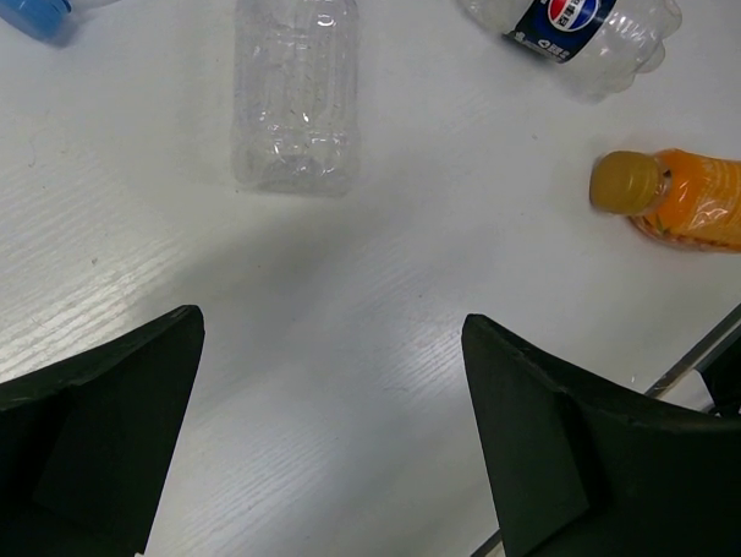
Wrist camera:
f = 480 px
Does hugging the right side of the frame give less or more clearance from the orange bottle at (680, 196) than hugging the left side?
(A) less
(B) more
A
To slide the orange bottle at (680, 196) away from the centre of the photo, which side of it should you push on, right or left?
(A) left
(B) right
A
